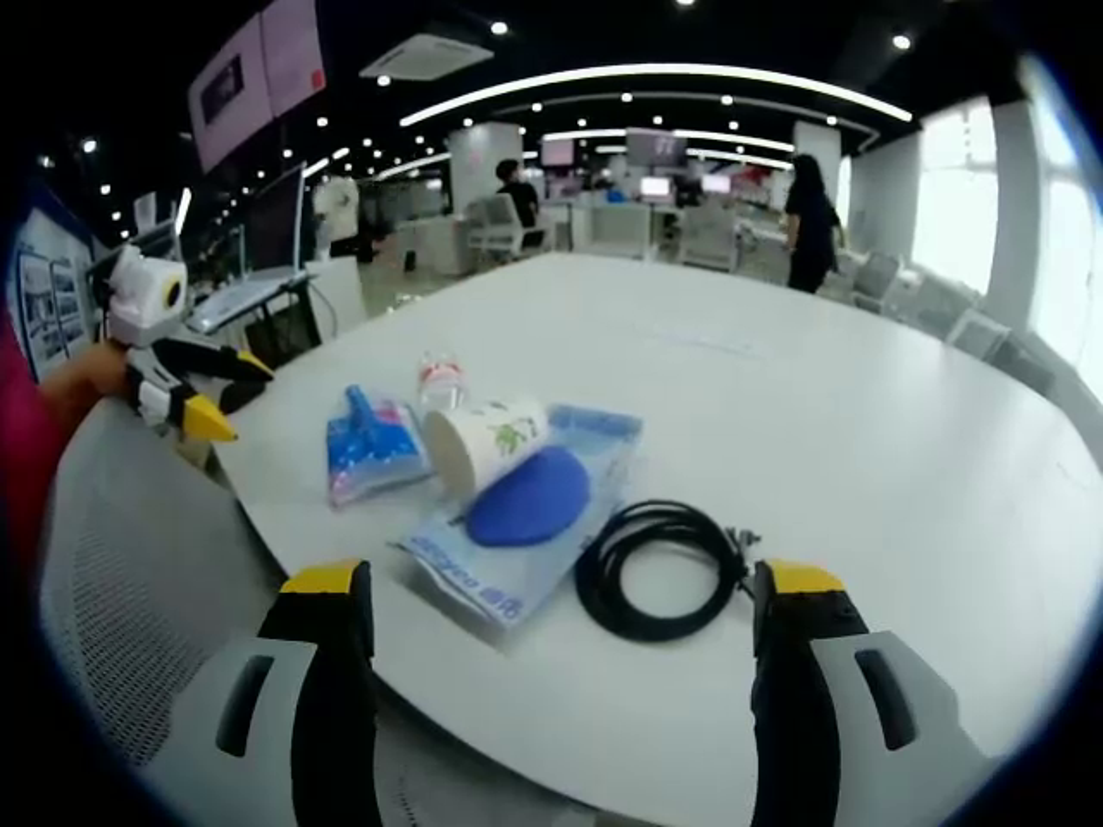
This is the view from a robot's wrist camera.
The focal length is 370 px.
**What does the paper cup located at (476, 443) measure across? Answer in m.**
0.057m or so.

